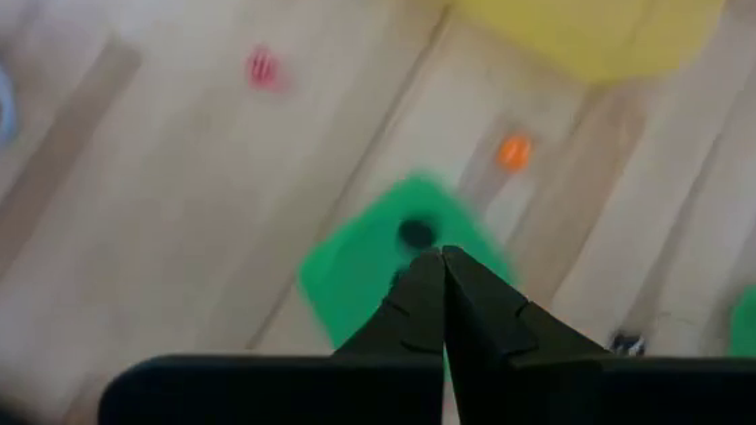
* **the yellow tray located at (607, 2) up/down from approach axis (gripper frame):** 7.2 cm up
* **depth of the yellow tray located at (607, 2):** 27.8 cm
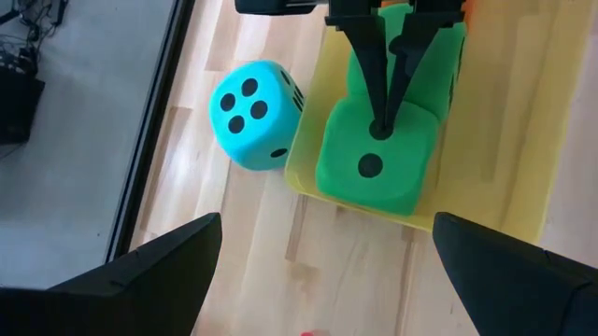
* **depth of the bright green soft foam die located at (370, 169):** 21.1 cm
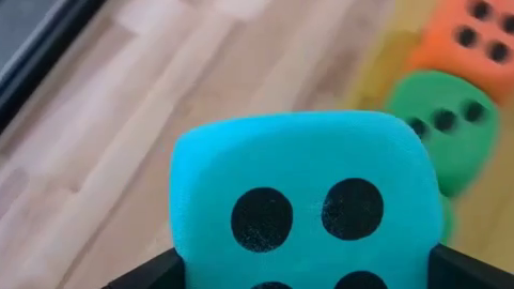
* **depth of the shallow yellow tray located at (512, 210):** 31.2 cm
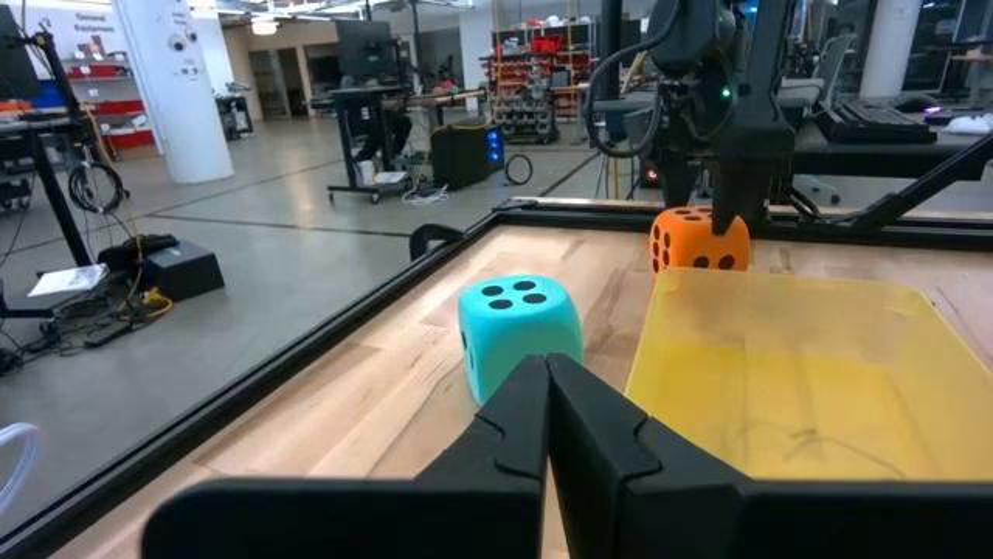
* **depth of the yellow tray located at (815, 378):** 38.5 cm
